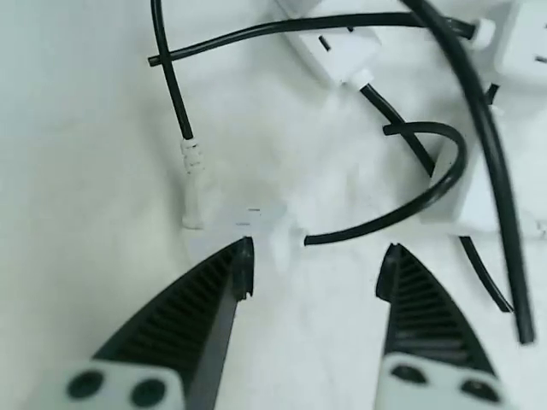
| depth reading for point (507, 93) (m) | 0.177 |
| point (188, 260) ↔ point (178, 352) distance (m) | 0.124 |
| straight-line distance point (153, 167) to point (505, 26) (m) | 0.166 |
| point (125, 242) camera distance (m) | 0.211 |
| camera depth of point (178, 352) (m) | 0.085 |
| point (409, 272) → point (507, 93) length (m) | 0.117 |
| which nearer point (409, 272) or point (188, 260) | point (409, 272) |
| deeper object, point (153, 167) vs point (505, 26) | point (153, 167) |
